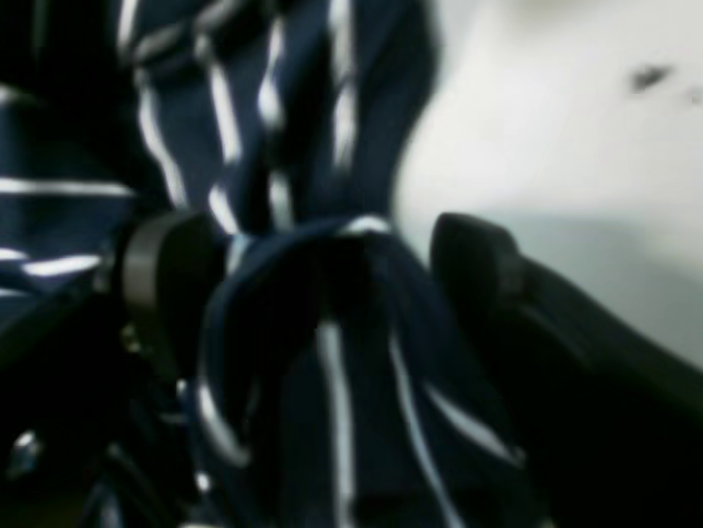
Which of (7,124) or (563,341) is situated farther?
(7,124)

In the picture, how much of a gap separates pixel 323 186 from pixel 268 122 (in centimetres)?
2.3

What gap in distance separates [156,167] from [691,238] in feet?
0.508

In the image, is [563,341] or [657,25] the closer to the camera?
[563,341]

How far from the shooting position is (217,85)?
0.120 m

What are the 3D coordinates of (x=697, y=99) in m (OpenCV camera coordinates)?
(0.091, -0.043, 0.113)

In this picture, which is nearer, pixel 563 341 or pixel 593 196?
pixel 563 341

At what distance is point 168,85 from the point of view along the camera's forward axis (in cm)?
12.3

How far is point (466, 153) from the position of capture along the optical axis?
0.126 m

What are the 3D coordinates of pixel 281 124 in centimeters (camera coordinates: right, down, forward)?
(-2.0, -3.8, 10.9)

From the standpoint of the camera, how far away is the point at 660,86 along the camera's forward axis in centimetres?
11.5

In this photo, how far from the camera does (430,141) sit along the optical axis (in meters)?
0.123

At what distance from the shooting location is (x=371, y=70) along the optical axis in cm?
10.8

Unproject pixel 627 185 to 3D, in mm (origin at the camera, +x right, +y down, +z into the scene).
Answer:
(75, -22, 116)

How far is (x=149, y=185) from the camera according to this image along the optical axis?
125 mm

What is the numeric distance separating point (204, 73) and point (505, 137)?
0.306 ft

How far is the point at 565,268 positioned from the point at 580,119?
0.042 metres

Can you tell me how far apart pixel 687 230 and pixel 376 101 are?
0.089 meters

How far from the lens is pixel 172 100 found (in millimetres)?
123

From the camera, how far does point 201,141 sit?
0.121m

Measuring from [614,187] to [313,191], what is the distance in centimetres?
8.3
